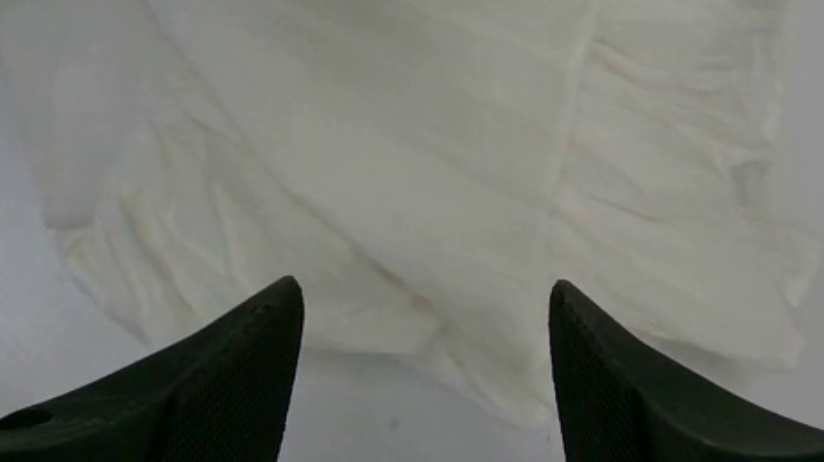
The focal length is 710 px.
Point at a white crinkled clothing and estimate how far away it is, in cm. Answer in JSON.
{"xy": [421, 47], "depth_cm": 30.6}
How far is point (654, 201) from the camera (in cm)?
33.0
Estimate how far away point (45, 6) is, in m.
0.28
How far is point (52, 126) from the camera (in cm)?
27.6
